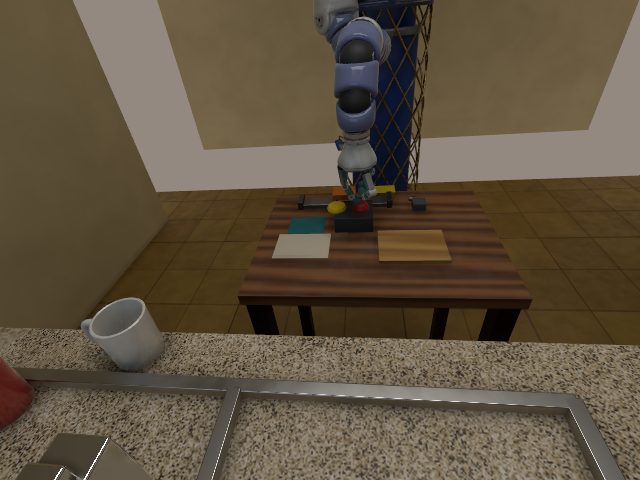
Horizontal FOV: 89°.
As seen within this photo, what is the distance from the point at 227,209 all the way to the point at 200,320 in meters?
1.18

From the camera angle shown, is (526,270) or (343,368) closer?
(343,368)

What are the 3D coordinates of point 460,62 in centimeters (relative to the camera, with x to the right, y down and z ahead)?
(134.3, -169.6, 313.6)

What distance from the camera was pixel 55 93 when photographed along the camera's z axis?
1710mm

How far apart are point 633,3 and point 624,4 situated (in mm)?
67

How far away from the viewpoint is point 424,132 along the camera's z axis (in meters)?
3.56

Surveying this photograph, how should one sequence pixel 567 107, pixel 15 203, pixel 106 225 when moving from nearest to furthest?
1. pixel 15 203
2. pixel 106 225
3. pixel 567 107

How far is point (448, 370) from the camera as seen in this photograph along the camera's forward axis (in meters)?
0.46

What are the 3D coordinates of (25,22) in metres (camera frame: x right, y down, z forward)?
(-1.402, -1.035, 1.562)

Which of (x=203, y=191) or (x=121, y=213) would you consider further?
(x=203, y=191)

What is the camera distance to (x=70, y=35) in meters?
1.80

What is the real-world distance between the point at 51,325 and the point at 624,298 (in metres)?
2.90

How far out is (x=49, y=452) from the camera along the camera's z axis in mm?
190

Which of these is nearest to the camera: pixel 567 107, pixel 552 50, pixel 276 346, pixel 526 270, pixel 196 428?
pixel 196 428

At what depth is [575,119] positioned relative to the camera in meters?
3.33

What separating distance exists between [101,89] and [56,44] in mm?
312

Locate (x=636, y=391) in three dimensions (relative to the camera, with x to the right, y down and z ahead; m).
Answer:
(0.396, 0.190, 0.411)

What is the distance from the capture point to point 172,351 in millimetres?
523

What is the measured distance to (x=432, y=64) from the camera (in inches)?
124.79

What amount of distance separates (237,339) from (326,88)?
3.35 meters

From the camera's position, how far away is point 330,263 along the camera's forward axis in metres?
0.78

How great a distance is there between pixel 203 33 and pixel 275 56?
725 mm

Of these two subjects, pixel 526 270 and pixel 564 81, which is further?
pixel 564 81
